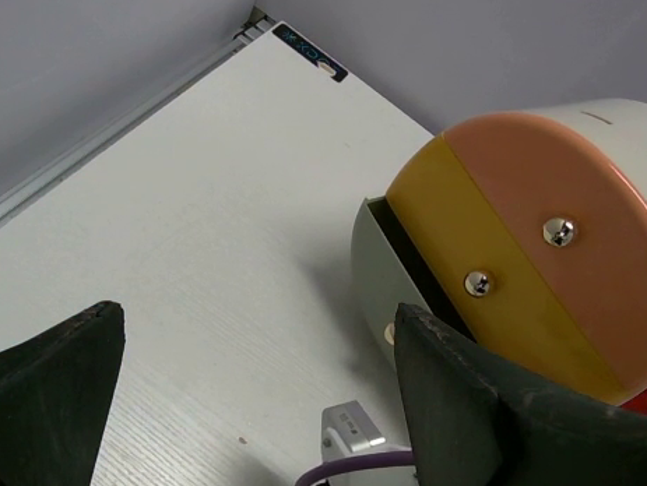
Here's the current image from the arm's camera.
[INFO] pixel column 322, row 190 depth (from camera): 59.1 cm.
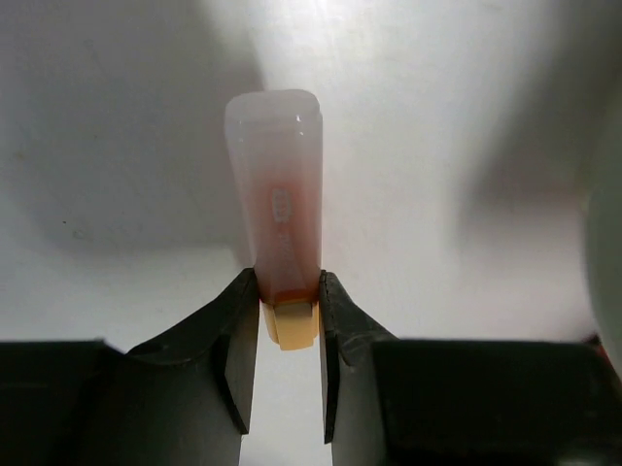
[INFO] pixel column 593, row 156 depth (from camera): 17.3 cm.
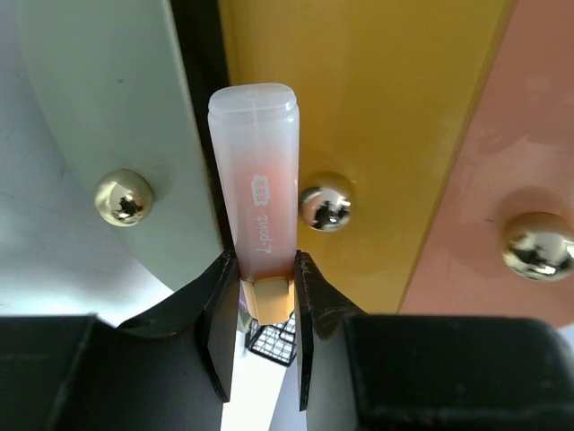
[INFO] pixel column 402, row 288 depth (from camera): 16.8 cm.
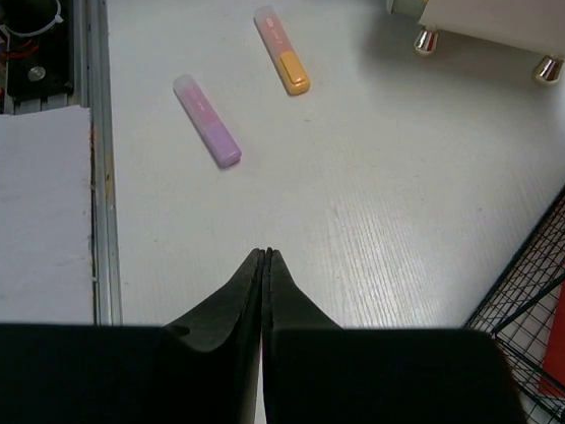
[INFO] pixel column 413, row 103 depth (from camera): 41.2 cm.
